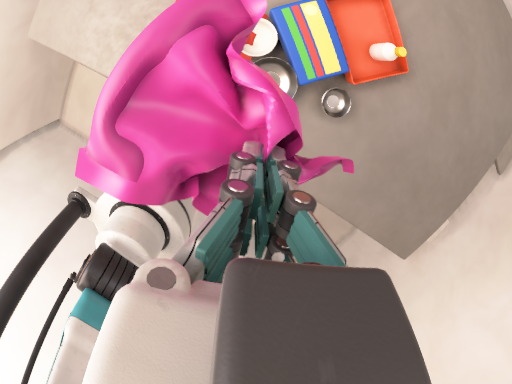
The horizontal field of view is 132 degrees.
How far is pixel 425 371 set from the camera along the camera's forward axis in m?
0.018

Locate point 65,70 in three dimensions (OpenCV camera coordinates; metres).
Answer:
(-1.489, -0.950, 1.099)

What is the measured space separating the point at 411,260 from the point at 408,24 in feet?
4.967

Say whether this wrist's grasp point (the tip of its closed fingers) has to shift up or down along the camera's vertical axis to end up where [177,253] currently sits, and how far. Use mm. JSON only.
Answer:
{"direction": "down", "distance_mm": 24}

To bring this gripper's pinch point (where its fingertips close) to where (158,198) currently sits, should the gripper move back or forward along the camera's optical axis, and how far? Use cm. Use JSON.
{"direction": "back", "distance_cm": 2.0}

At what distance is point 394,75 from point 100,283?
98.1cm

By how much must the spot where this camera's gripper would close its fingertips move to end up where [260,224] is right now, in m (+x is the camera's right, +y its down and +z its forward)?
(0.001, 0.023, -0.024)

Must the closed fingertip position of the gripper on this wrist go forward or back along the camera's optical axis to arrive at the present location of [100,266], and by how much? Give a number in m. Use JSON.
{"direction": "forward", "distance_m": 0.187}

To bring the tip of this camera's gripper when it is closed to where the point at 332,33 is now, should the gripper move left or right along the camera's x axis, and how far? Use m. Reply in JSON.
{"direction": "right", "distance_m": 0.208}

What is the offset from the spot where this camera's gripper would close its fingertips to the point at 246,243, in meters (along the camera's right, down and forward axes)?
(-0.007, 0.033, -0.031)

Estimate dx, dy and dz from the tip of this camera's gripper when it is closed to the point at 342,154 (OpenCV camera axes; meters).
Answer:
(0.303, -0.127, 0.587)

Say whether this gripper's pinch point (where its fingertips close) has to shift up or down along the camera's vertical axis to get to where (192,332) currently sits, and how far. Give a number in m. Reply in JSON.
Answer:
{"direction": "down", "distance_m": 0.034}

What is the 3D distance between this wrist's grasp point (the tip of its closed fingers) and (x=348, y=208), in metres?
0.809

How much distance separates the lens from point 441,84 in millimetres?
568

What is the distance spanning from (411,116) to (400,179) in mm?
267

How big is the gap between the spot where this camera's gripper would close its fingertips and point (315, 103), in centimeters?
59.5

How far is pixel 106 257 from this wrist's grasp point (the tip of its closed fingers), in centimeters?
38.5

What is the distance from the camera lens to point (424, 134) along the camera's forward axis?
68.1 cm

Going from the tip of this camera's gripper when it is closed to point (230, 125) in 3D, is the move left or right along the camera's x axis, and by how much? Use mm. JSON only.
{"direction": "left", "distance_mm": 19}

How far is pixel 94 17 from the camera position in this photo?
44.5 cm
